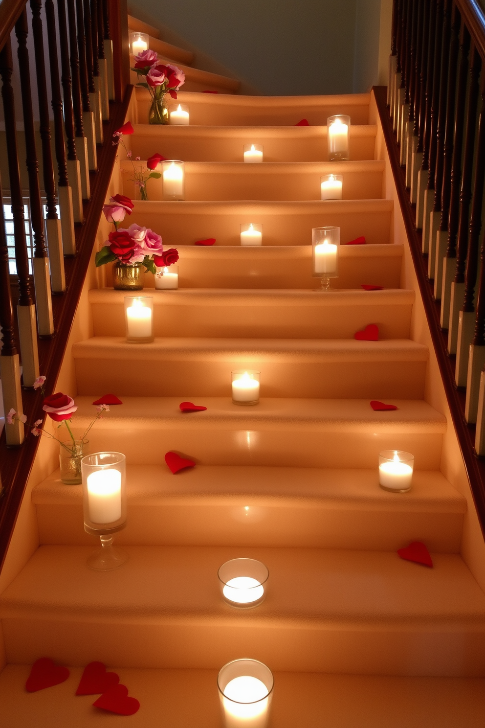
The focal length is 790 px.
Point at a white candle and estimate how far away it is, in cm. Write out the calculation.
Pixel: (104, 496)
Edge pixels: (104, 470), (104, 523)
Apparent size = 523 - 470 = 53 px
True size ≈ 10.9 cm
Depth = focal length * true size / apparent size = 790 * 10.9 / 53 = 162.5 cm
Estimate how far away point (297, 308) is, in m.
2.235
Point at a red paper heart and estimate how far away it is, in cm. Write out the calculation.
Pixel: (118, 701)
Edge pixels: (98, 698), (139, 705)
Apparent size = sqrt((139 - 98)^2 + (705 - 698)^2) = 42 px
True size ≈ 7.8 cm
Depth = focal length * true size / apparent size = 790 * 7.8 / 42 = 146.7 cm
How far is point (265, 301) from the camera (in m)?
2.223
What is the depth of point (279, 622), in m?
1.564
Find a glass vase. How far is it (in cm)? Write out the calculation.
Pixel: (72, 460)
Edge pixels: (68, 485), (75, 440)
Apparent size = sqrt((75 - 68)^2 + (485 - 440)^2) = 46 px
True size ≈ 10.5 cm
Depth = focal length * true size / apparent size = 790 * 10.5 / 46 = 180.3 cm
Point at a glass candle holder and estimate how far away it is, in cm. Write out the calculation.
Pixel: (104, 506)
Edge pixels: (102, 453), (107, 570)
Apparent size = sqrt((107 - 102)^2 + (570 - 453)^2) = 117 px
True size ≈ 24.4 cm
Depth = focal length * true size / apparent size = 790 * 24.4 / 117 = 164.8 cm
